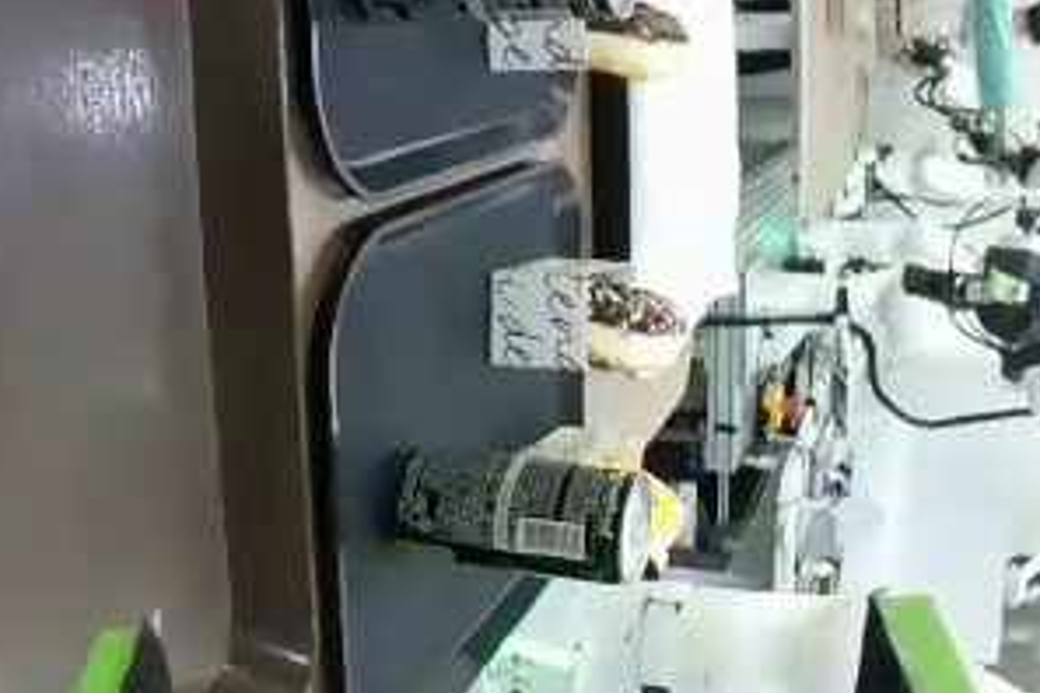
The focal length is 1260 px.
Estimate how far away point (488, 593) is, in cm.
70.9
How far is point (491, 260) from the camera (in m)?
0.680
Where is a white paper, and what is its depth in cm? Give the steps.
Position in the image: (537, 330)
Edges: (539, 260), (539, 365)
Size in pixels = 365 - 260 = 105 px
Actual size ≈ 5.9 cm
Depth = focal length · actual size / size in pixels = 1260 · 5.9 / 105 = 70.8 cm
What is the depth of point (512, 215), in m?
0.706
